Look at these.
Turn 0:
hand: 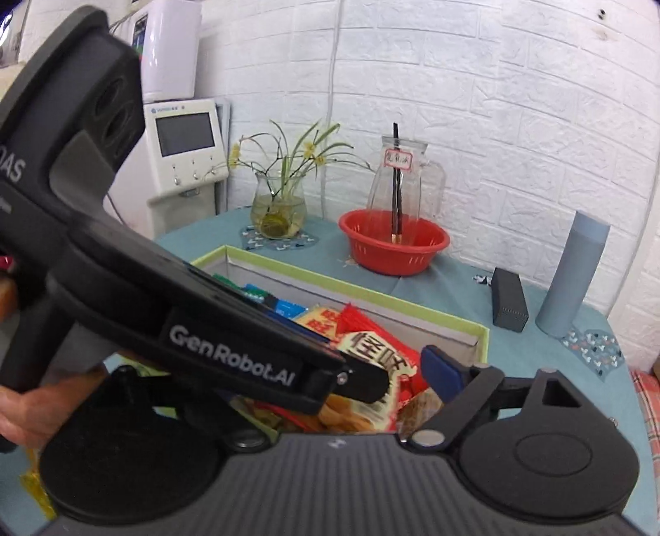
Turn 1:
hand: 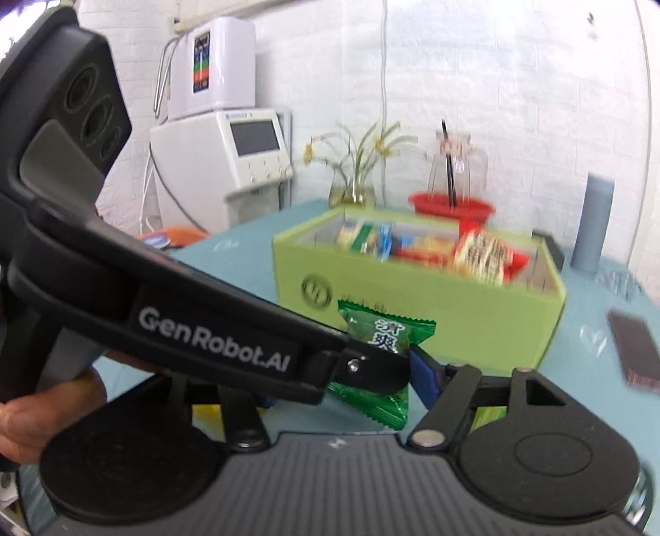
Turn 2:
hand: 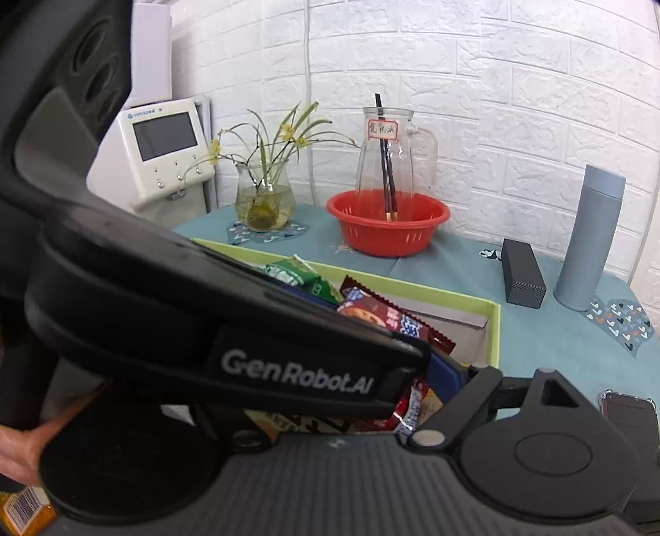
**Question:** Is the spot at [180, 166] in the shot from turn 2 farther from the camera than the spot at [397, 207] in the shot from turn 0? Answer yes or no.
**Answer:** Yes

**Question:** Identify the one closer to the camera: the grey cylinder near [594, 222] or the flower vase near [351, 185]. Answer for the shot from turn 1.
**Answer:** The grey cylinder

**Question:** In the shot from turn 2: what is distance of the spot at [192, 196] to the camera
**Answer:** 709 mm

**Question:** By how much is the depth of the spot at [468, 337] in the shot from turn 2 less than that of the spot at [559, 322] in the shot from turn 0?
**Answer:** 160 mm

